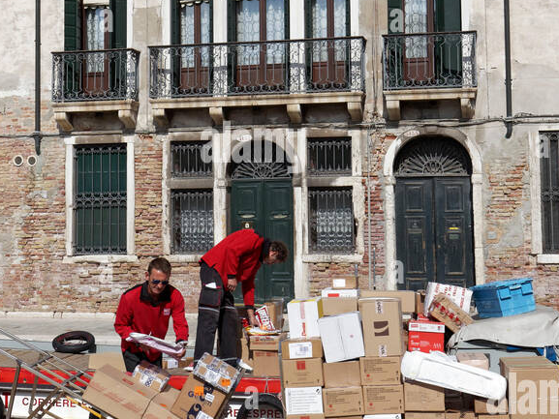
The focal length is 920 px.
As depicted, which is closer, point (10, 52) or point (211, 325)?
point (211, 325)

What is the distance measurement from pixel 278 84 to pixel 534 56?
16.1 feet

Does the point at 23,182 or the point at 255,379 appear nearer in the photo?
the point at 255,379

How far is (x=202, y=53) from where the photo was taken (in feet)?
61.3

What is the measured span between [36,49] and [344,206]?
23.9ft

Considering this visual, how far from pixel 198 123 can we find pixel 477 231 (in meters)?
5.93

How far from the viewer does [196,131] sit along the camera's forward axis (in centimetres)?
1867

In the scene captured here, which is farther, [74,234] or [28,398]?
[74,234]

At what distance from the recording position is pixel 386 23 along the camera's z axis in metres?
18.1

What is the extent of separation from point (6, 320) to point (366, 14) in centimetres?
948

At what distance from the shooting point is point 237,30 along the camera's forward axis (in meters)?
18.9

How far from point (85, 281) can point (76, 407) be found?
10.1 metres

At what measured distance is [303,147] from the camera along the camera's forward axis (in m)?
18.2

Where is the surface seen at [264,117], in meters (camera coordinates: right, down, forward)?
(-0.30, -1.84, 18.39)

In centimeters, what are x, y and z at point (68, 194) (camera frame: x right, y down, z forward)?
(-441, -32, 1911)

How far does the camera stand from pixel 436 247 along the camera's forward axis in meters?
17.9

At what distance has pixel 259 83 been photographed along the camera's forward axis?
60.5 feet

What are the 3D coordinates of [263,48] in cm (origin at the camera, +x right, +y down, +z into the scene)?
(-34, -323, 1847)

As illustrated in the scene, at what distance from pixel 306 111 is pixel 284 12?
7.03ft

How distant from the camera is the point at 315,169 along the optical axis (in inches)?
723

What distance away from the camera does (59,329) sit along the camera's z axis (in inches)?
657
